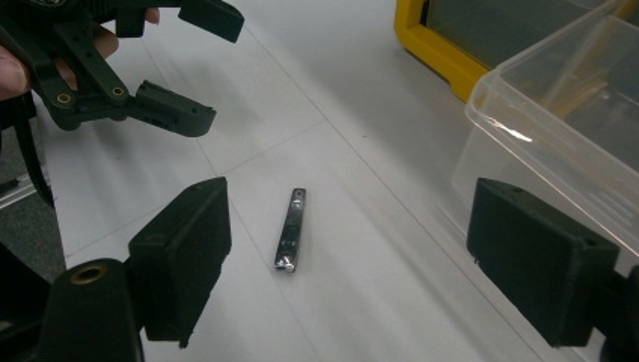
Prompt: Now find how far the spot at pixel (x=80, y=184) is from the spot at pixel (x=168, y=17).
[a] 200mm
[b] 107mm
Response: a

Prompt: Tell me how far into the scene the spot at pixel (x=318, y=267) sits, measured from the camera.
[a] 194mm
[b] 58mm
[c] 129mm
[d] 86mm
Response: a

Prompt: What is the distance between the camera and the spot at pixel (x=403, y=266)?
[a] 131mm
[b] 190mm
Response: b

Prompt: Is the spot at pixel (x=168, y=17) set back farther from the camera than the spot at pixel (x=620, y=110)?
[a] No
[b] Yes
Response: b

